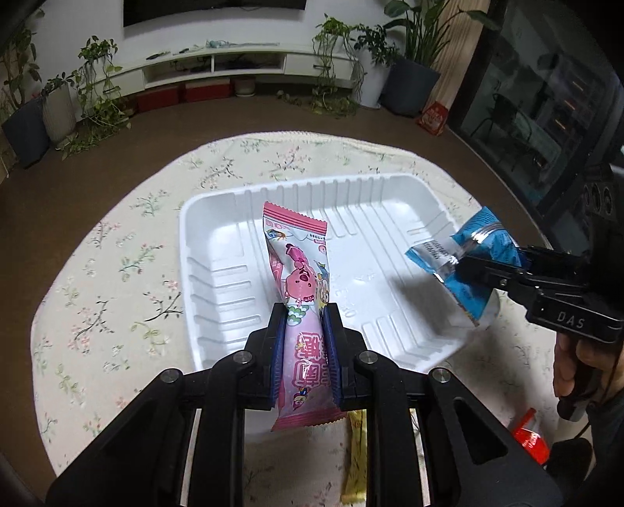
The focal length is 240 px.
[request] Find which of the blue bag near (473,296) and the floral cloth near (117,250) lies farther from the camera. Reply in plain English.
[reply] In this photo, of the blue bag near (473,296) and the floral cloth near (117,250), the more distant one is the floral cloth.
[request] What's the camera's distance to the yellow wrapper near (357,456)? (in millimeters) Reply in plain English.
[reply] Measured from the camera, the yellow wrapper near (357,456) is 134 mm away.
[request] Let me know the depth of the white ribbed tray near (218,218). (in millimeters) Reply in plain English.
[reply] In camera coordinates, the white ribbed tray near (218,218) has a depth of 234 mm.
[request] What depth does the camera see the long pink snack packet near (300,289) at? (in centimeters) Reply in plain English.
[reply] The distance between the lens and the long pink snack packet near (300,289) is 12.2 cm.
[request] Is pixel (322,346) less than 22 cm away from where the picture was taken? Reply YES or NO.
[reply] YES
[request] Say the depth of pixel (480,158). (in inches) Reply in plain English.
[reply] Pixel (480,158) is at a depth of 79.1 in.
